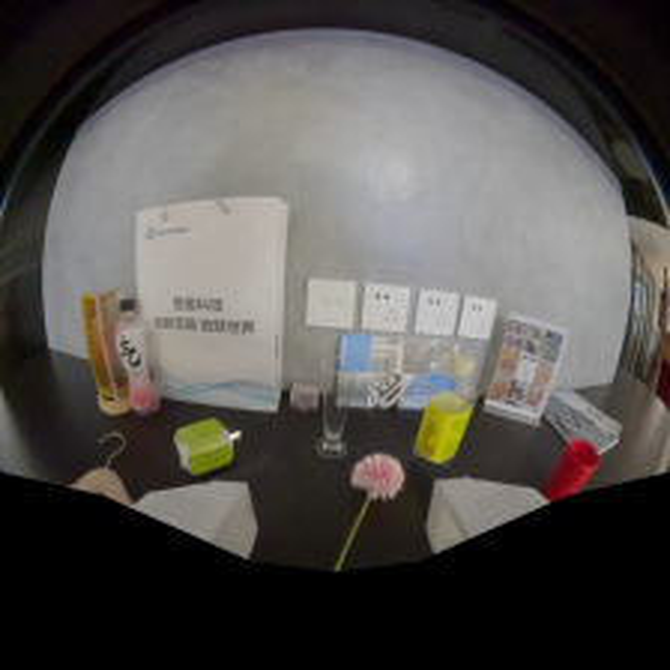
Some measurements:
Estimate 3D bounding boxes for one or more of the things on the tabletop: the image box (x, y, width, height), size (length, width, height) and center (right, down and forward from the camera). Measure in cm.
- green charger: [173, 419, 69, 57]; [8.8, 4.4, 5.6]; [-16.6, 15.4, 29.2] cm
- pink flower: [350, 455, 54, 45]; [6.0, 3.3, 5.0]; [5.0, 17.8, 28.1] cm

